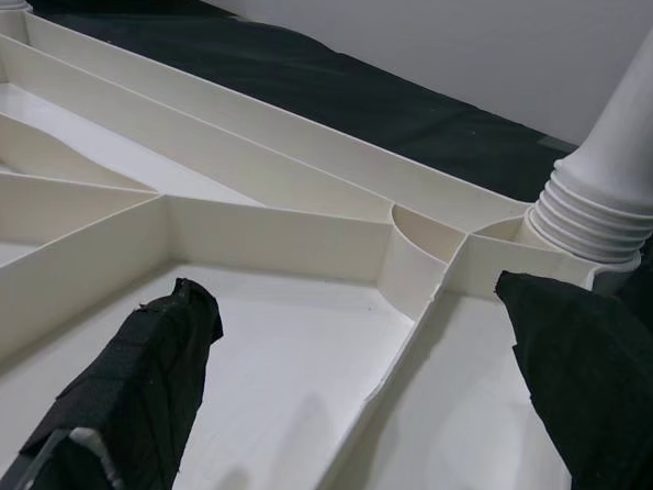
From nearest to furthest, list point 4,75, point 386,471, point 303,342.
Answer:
point 386,471 < point 303,342 < point 4,75

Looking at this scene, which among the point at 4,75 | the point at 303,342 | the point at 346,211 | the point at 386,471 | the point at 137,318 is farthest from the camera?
the point at 4,75

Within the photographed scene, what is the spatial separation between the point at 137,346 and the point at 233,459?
0.085m

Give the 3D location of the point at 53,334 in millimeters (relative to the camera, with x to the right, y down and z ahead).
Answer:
(-105, 34, 169)

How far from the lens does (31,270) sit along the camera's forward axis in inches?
6.31

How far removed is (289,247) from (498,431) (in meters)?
0.120

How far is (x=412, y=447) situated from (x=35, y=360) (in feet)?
0.444

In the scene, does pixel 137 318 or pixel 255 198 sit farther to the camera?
pixel 255 198

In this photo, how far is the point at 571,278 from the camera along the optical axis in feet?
0.710

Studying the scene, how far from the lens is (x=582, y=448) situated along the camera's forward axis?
0.073 meters

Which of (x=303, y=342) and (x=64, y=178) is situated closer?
(x=303, y=342)

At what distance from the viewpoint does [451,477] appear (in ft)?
0.449

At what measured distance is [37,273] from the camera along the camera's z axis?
16.2cm

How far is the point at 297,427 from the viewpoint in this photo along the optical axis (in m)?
0.150

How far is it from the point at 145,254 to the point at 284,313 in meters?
0.069

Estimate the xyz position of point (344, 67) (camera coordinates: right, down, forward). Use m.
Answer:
(0.025, -0.254, 0.638)

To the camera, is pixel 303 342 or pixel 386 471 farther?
pixel 303 342

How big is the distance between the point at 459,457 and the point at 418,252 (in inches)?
3.67

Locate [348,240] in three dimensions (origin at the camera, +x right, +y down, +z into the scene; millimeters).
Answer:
(11, -2, 220)

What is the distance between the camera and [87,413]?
58mm

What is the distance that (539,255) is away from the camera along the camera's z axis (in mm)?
217

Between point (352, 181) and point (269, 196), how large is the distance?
53mm

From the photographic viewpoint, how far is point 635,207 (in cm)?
20.4
